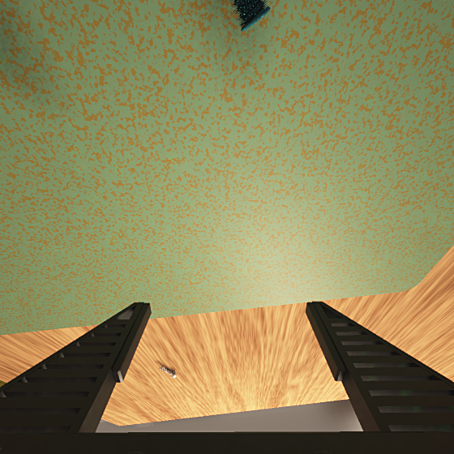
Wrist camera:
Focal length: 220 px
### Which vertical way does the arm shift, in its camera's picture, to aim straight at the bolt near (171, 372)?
Down

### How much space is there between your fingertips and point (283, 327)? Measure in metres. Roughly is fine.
0.16 m

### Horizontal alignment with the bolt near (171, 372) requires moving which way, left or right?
Left

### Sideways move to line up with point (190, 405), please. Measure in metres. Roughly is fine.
0.07 m left

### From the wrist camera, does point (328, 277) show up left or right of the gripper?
Right

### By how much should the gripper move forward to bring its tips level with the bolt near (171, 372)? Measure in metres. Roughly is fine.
0.11 m

